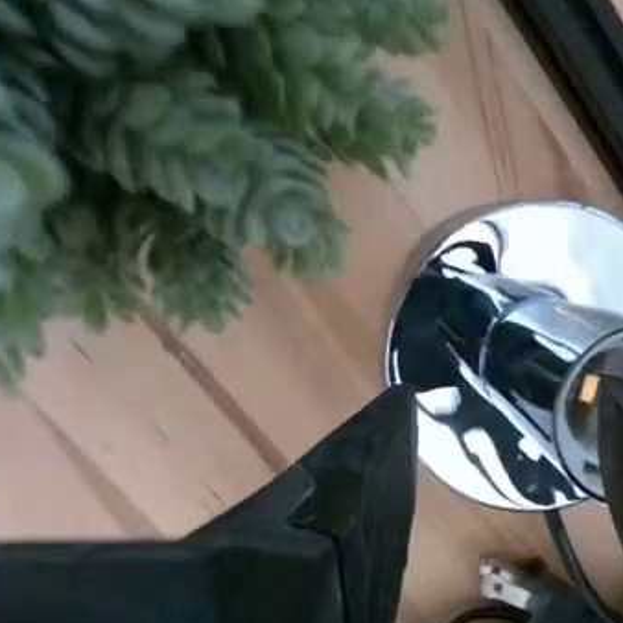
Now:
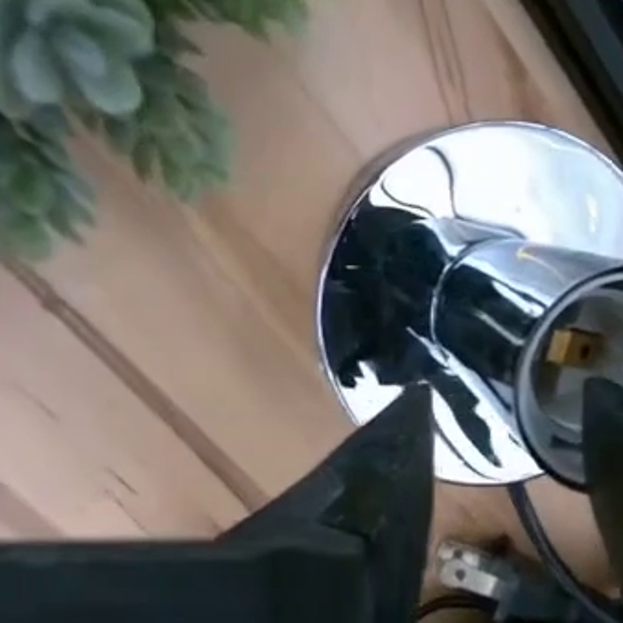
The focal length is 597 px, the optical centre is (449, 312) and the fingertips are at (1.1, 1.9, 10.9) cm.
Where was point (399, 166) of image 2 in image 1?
[457, 236]
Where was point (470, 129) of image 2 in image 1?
[520, 207]
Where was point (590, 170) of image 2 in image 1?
[620, 243]
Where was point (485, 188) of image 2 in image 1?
[530, 255]
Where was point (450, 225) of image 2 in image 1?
[498, 284]
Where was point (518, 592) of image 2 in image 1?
[550, 607]
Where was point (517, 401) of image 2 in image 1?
[555, 432]
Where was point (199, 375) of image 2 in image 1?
[286, 410]
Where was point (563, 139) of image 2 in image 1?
[597, 216]
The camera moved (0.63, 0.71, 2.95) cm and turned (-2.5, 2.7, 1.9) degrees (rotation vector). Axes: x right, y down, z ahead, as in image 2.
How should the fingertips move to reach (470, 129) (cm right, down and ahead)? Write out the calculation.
Match in image 1: (520, 207)
Lens distortion: small
Without the rotation = (520, 207) rotated by (2.5, -2.7, -1.9) degrees = (488, 179)
Shift in y = 179 − 129 = 50 px
Pixels from centre = 179 − 312 = -133 px
Depth = (focal length × move down − pixels from centre × move ahead) ÷ shift = (597 × 0.71 − (-133) × 2.95) ÷ 50 = (423.87 − (-392.35)) ÷ 50 = 816.22 ÷ 50 = 16.3 cm
Right of the camera = (x − centre x) × depth ÷ focal length = (470 − 449) × 16.3 ÷ 597 = 0.6 cm
Down from the camera = (y − centre y) × depth ÷ focal length = (129 − 312) × 16.3 ÷ 597 = -5.0 cm
Offset = (right, down, depth) − fingertips = (0.6, -5.0, 16.3) − (1.1, 1.9, 10.9) = (-0.5, -6.9, 5.4) cm
Would closing now pinch that exact spot? no
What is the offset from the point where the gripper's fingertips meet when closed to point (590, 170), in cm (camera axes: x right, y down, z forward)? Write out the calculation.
Match in image 1: (620, 243)
Lens distortion: small
Without the rotation = (620, 243) rotated by (2.5, -2.7, -1.9) degrees = (588, 212)
Shift in y = 212 − 170 = 42 px
Pixels from centre = 212 − 312 = -100 px
Depth = (focal length × move down − pixels from centre × move ahead) ÷ shift = (597 × 0.71 − (-100) × 2.95) ÷ 42 = (423.87 − (-295)) ÷ 42 = 718.87 ÷ 42 = 17.1 cm
Right of the camera = (x − centre x) × depth ÷ focal length = (590 − 449) × 17.1 ÷ 597 = 4.0 cm
Down from the camera = (y − centre y) × depth ÷ focal length = (170 − 312) × 17.1 ÷ 597 = -4.1 cm
Offset = (right, down, depth) − fingertips = (4.0, -4.1, 17.1) − (1.1, 1.9, 10.9) = (2.9, -6.0, 6.2) cm
Would closing now pinch that exact spot? no
